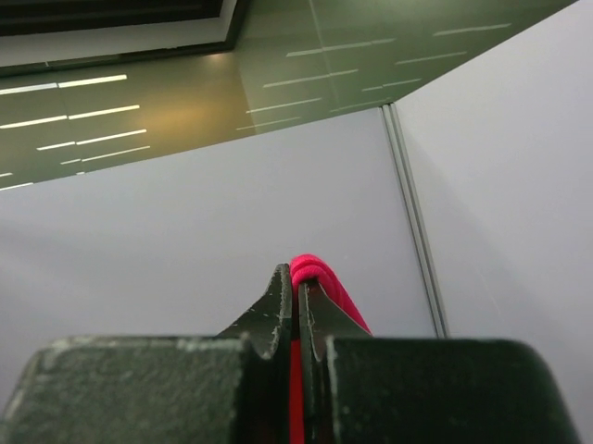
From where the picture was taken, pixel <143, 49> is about 201.8 cm away.
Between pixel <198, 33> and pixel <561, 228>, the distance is 212.0 cm.
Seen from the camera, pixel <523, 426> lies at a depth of 3.0 cm.
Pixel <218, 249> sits 83.6 cm from the camera.
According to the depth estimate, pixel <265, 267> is 86.8 cm from the camera.
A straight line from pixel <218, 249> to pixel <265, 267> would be 12.0 cm long.
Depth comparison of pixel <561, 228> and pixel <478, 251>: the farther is pixel <478, 251>.
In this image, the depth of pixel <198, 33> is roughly 208.7 cm.
